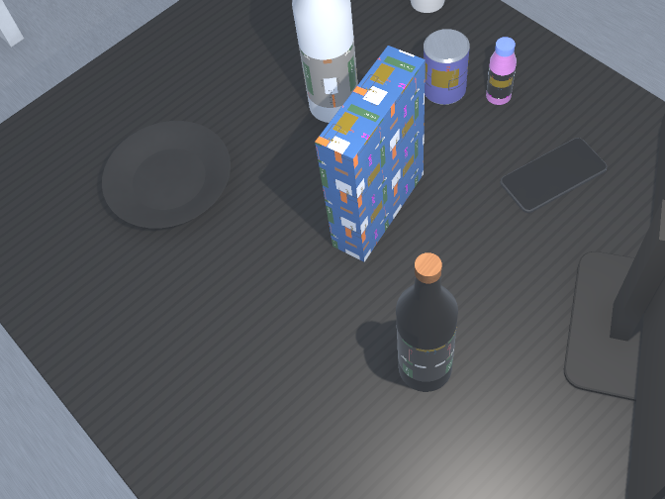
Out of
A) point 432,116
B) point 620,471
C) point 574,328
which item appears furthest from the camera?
point 432,116

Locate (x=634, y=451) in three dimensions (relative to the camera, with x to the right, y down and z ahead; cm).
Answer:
(35.7, 23.9, 96.9)

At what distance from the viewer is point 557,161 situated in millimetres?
1311

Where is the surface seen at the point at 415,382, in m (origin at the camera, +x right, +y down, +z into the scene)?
(0.114, 0.183, 1.126)

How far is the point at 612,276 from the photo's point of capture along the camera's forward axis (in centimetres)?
120.0

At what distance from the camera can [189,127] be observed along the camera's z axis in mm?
1400

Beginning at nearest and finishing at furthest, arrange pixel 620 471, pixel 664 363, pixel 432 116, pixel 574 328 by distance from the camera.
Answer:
pixel 664 363
pixel 620 471
pixel 574 328
pixel 432 116

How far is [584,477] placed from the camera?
1071mm

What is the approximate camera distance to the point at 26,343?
4.068 feet

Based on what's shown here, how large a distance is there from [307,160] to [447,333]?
48.4 centimetres

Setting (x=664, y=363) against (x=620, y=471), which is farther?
(x=620, y=471)

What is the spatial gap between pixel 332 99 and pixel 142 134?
0.337 m

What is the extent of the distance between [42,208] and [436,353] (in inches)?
28.83

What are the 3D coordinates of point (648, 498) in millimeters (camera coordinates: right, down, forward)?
(329, 259, 856)

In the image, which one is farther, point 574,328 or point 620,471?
point 574,328

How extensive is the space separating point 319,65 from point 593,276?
1.726 feet

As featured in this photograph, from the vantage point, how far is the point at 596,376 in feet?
3.697

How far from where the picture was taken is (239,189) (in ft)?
4.425

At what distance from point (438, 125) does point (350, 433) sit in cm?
54.9

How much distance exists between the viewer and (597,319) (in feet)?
3.835

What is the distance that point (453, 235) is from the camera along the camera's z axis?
1.270m

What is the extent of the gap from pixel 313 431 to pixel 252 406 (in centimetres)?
9.5
